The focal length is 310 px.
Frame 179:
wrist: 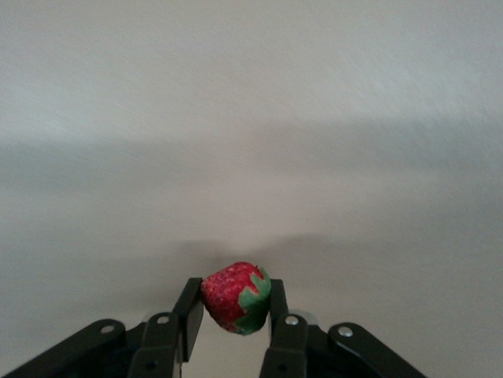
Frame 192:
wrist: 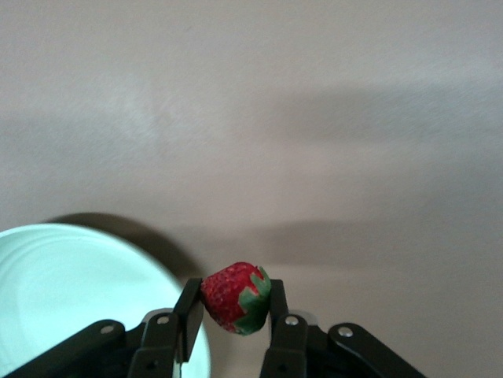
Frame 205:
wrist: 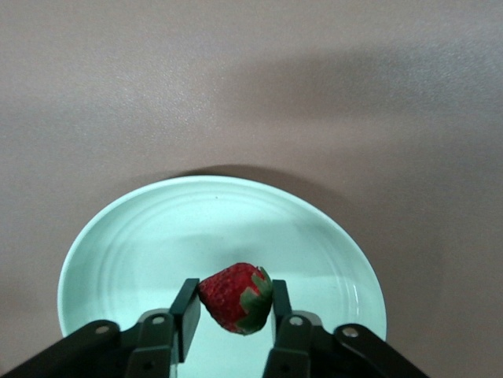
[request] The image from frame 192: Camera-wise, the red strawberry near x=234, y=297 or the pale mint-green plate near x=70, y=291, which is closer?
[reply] the red strawberry
